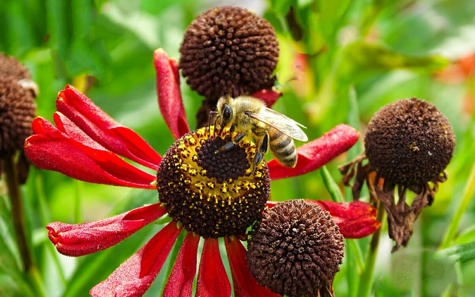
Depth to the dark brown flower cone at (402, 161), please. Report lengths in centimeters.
11.9
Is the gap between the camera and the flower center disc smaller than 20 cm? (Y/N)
Y
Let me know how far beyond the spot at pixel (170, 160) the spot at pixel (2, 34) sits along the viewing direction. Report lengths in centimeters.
3.8
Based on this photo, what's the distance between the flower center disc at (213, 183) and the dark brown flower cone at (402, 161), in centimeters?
2.6
